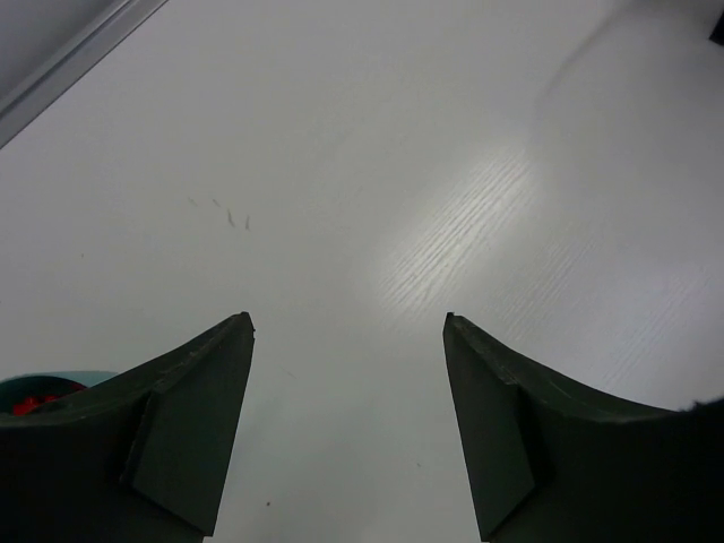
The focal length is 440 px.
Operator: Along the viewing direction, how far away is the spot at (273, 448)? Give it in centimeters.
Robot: Maybe 37.2 cm.
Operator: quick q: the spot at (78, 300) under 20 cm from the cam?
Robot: No
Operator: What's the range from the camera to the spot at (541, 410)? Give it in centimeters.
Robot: 7.1 cm from the camera.
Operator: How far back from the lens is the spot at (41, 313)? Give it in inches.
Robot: It's roughly 15.5 in from the lens.
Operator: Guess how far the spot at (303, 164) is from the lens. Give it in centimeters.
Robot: It's about 42.0 cm away.
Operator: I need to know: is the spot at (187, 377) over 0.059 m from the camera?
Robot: Yes
